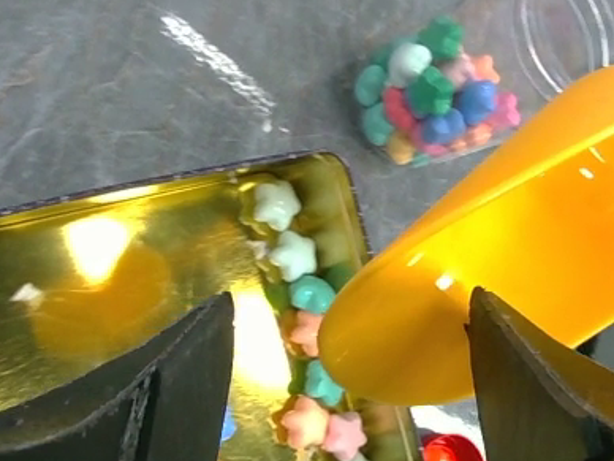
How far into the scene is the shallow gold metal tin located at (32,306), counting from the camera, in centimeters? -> It's about 24.7 cm away.
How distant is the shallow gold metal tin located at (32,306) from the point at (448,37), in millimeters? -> That's roughly 225 mm.
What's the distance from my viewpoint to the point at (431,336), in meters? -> Roughly 0.151 m from the viewpoint.
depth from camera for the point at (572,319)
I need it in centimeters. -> Maybe 15.5 cm.
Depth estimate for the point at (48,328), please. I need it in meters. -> Estimated at 0.248 m.
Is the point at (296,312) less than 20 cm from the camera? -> No.
